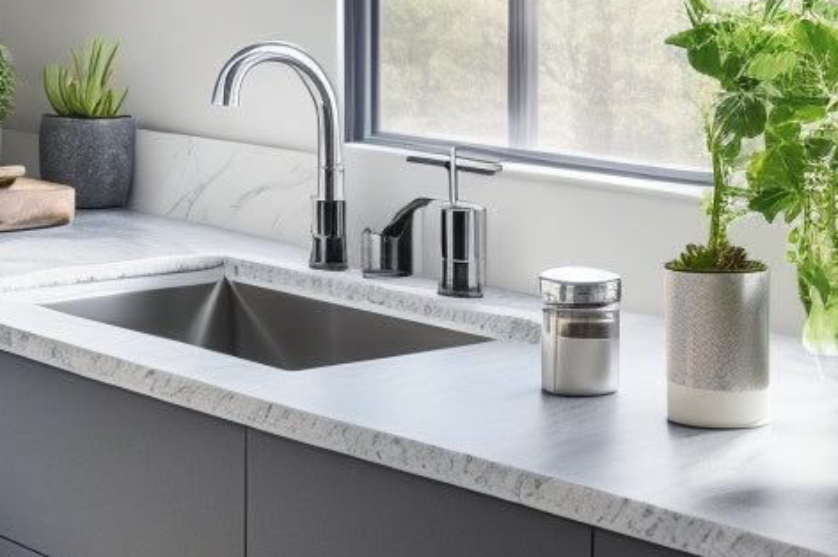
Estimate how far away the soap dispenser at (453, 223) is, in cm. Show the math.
Edges: (461, 155), (440, 294)
True size: about 20.8 cm
Apparent size = sqrt((461 - 440)^2 + (294 - 155)^2) = 141 px
Focal length: about 1980 px
Distance = focal length * true size / apparent size = 1980 * 20.8 / 141 = 292.1 cm
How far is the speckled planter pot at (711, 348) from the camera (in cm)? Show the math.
Edges: (717, 272), (717, 430)
True size: about 16.6 cm
Apparent size = 430 - 272 = 158 px
Distance = focal length * true size / apparent size = 1980 * 16.6 / 158 = 208.0 cm
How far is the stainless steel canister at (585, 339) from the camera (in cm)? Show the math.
Edges: (578, 266), (578, 397)
True size: about 15.0 cm
Apparent size = 397 - 266 = 131 px
Distance = focal length * true size / apparent size = 1980 * 15.0 / 131 = 226.7 cm
